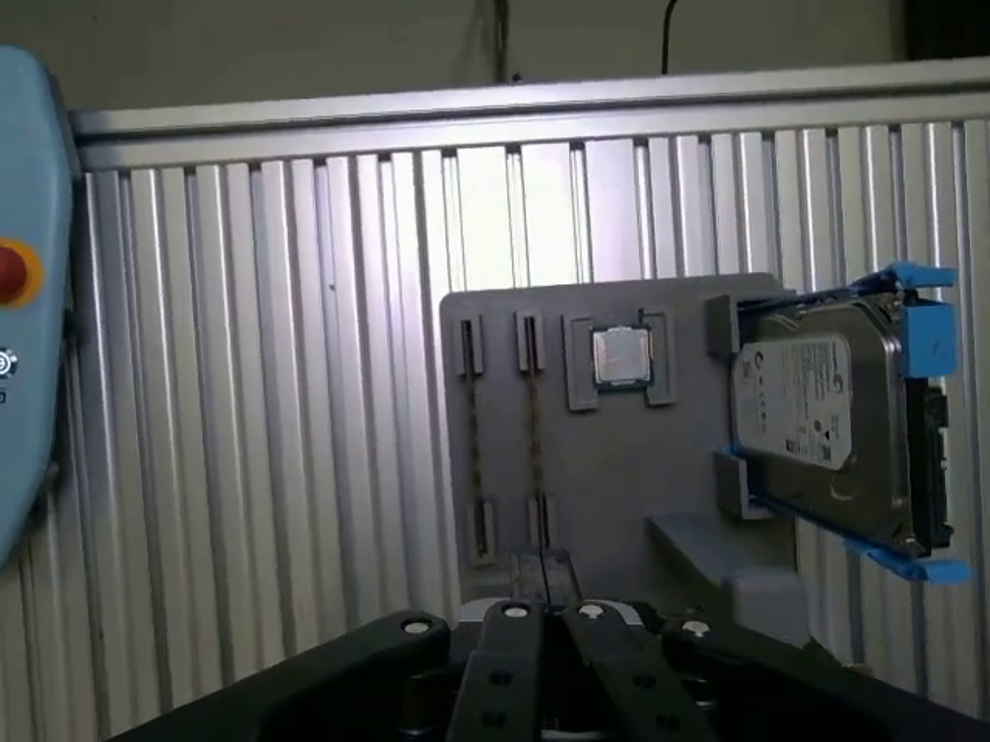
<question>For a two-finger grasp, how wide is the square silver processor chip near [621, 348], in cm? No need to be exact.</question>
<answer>About 3 centimetres</answer>
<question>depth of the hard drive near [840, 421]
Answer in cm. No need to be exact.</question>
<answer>About 26 centimetres</answer>
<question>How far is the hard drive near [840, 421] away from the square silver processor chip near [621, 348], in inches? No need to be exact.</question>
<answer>About 5 inches</answer>
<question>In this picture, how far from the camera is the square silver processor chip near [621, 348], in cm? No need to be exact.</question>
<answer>About 36 centimetres</answer>
